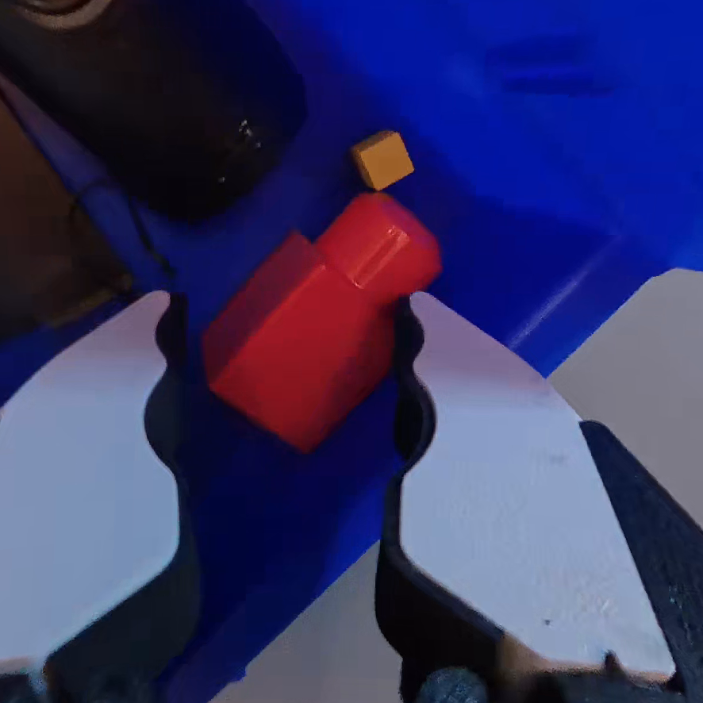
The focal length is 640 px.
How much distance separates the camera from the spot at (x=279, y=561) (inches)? The depth is 5.8 inches.
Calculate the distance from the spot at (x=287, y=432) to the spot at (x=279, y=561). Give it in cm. I get 3.0 centimetres.
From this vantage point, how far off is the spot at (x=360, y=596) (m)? 0.224 metres, roughly.
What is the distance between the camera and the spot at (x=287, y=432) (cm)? Roughly 14.7 centimetres.
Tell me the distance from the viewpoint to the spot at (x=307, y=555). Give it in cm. Close to 14.5 centimetres.
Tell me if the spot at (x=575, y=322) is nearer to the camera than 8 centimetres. no
